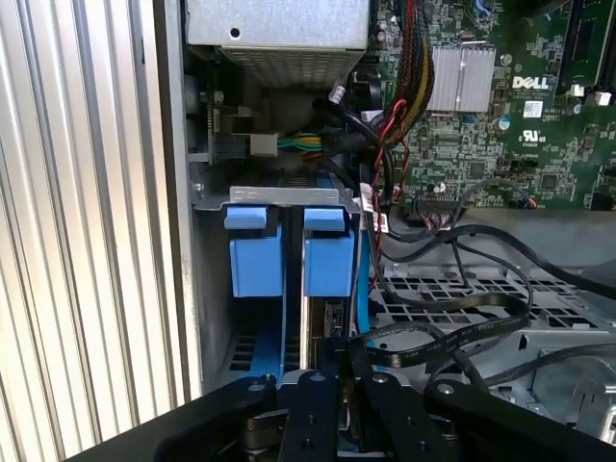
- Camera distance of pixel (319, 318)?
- Somewhere near 176 millimetres.
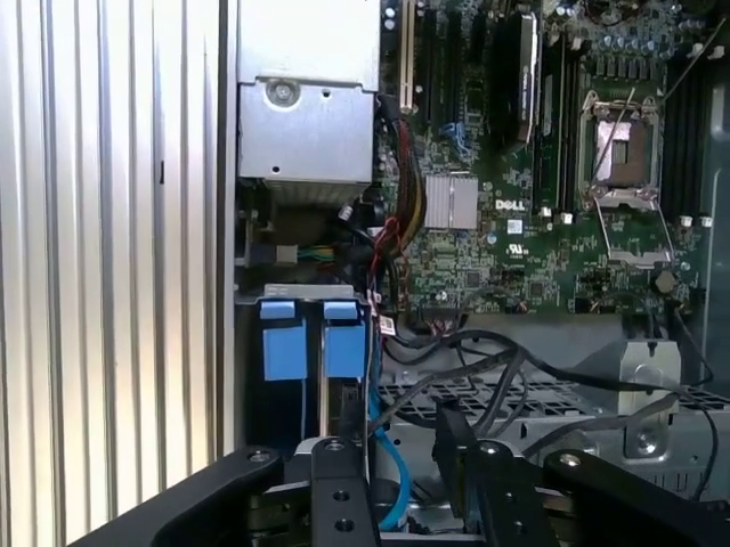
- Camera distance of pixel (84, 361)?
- Somewhere near 355 millimetres.
